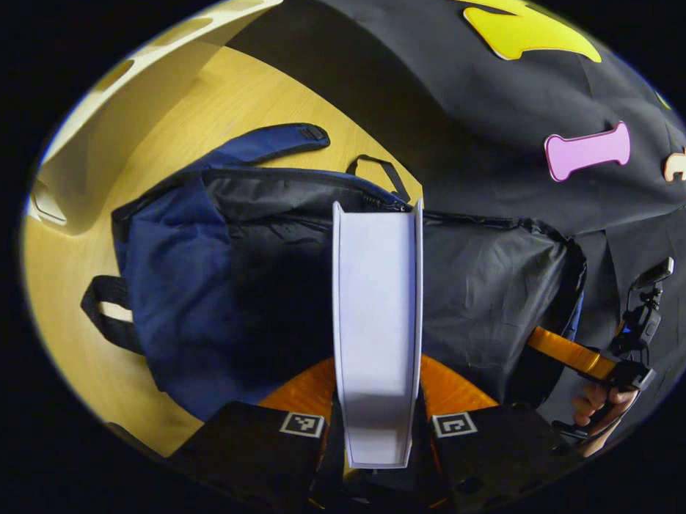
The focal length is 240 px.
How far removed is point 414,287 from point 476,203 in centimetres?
64.3

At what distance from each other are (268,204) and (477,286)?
0.192 metres

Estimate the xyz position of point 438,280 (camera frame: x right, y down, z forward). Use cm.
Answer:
(7.5, 2.1, 17.1)

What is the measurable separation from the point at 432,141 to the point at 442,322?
452 mm

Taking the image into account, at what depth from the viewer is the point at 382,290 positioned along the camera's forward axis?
0.335ft

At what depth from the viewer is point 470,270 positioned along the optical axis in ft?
0.540

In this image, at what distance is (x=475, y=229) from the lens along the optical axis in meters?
0.173

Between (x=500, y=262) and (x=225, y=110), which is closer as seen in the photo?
(x=500, y=262)

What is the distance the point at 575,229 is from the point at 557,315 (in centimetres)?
74.4

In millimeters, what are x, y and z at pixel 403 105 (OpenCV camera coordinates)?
(100, -330, 343)

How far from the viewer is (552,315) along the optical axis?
139 mm

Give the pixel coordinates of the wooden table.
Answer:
(83, 358)

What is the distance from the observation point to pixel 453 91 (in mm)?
279

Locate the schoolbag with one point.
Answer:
(208,286)

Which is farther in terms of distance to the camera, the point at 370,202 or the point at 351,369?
the point at 370,202

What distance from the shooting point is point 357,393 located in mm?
98

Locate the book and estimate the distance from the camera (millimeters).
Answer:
(376,331), 100 millimeters

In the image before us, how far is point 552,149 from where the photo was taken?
0.303 metres

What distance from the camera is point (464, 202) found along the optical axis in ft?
1.977
